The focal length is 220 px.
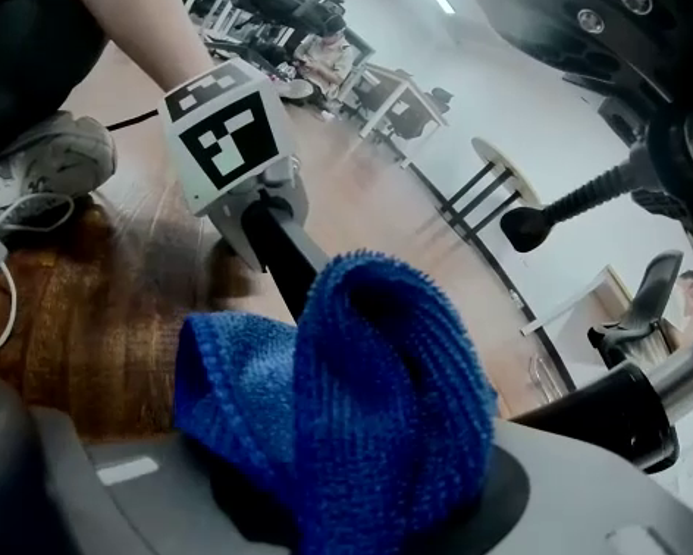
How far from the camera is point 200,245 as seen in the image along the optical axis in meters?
0.27

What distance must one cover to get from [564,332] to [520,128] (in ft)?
7.38

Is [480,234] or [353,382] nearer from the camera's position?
[353,382]

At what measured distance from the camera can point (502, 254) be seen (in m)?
1.95

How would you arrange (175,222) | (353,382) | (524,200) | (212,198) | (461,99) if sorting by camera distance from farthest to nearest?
(461,99), (524,200), (175,222), (212,198), (353,382)

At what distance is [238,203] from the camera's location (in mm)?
193

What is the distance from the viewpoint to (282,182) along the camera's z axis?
170mm

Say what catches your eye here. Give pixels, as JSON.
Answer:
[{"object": "cloth", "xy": [360, 405]}]

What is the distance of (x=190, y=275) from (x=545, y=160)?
2.91 m

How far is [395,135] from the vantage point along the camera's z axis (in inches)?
107.22

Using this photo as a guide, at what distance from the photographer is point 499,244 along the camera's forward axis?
197.1cm

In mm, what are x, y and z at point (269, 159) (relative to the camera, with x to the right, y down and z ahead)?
(-55, -83, 144)

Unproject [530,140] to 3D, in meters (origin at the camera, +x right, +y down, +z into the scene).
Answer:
(1.955, -1.555, 1.727)

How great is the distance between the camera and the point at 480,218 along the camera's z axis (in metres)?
2.04

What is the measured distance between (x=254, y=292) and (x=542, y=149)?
2.92 m

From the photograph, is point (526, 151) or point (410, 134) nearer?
point (526, 151)

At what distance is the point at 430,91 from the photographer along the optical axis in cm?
250.1

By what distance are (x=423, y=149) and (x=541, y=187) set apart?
1523mm
